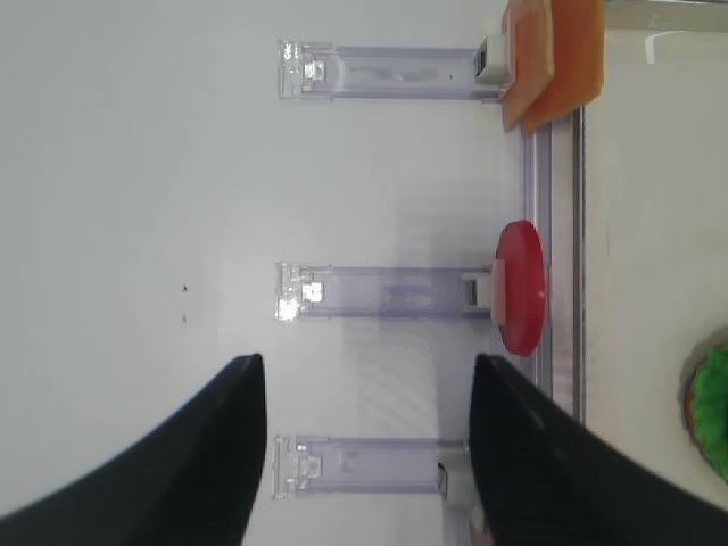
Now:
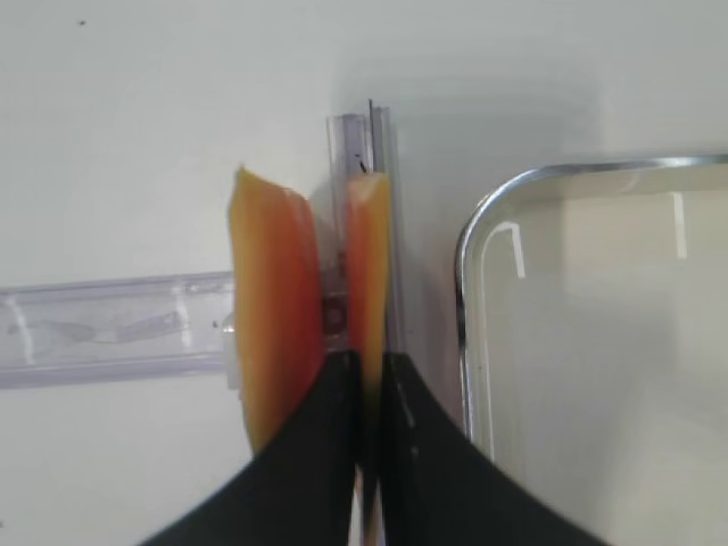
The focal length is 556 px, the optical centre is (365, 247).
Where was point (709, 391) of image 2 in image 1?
[694, 129]
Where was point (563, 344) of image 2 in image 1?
[623, 99]
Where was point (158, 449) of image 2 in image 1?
[416, 137]
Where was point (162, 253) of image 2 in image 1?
[430, 38]
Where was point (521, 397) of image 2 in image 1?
[601, 125]
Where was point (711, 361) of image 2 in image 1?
[695, 113]
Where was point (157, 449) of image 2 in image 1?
[415, 137]
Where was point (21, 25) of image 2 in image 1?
out of view
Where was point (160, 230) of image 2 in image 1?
[430, 27]
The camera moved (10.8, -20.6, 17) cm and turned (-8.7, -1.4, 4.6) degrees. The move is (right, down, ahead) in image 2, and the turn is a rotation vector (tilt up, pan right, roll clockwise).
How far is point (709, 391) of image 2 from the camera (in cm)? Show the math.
Same point in image 1: (694, 129)
Lens distortion: small
Corrected for the turn = (694, 129) rotated by (8.7, 1.4, -4.6) degrees = (715, 6)
Parallax in y = 6 - 391 = -385 px
Pixels from centre = 6 - 247 = -241 px
Depth = (focal length × move down - pixels from centre × move ahead) / parallax = (556 × (-20.6) - (-241) × 17) / (-385) = (-11453.6 - (-4097)) / (-385) = -7356.6 / (-385) = 19.1 cm
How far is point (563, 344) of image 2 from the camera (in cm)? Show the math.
Same point in image 1: (623, 99)
Lens distortion: small
Corrected for the turn = (623, 99) rotated by (8.7, 1.4, -4.6) degrees = (638, -21)
Parallax in y = -21 - 344 = -365 px
Pixels from centre = -21 - 247 = -268 px
Depth = (focal length × move down - pixels from centre × move ahead) / parallax = (556 × (-20.6) - (-268) × 17) / (-365) = (-11453.6 - (-4556)) / (-365) = -6897.6 / (-365) = 18.9 cm
